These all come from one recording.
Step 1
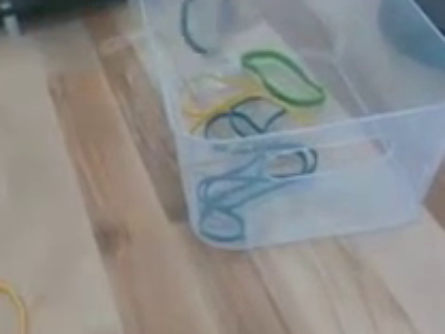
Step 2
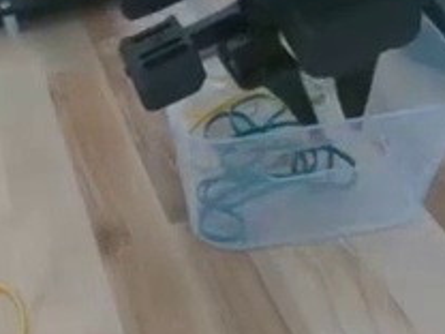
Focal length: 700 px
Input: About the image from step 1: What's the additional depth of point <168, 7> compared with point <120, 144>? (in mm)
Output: I'd say 134 millimetres.
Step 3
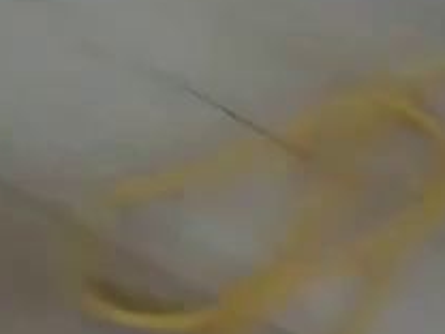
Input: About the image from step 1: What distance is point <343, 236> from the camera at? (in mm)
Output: 397 millimetres.
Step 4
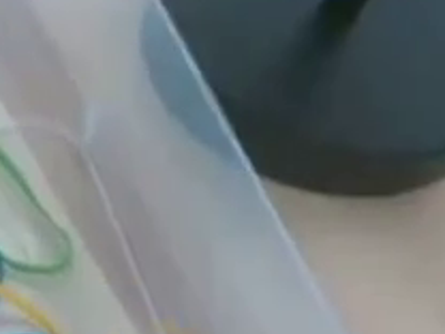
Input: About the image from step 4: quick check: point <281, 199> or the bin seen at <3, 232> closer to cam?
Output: The bin seen at <3, 232>, I think.
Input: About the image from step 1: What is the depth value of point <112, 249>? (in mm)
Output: About 392 millimetres from the camera.
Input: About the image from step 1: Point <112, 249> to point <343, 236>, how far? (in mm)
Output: 125 millimetres
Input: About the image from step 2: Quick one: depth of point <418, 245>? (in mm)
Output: Its depth is about 390 millimetres.
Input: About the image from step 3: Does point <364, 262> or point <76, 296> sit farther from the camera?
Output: I'd go with point <364, 262>.
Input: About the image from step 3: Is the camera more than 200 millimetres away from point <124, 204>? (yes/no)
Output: No.
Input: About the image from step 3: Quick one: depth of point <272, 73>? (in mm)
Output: The depth is 136 millimetres.
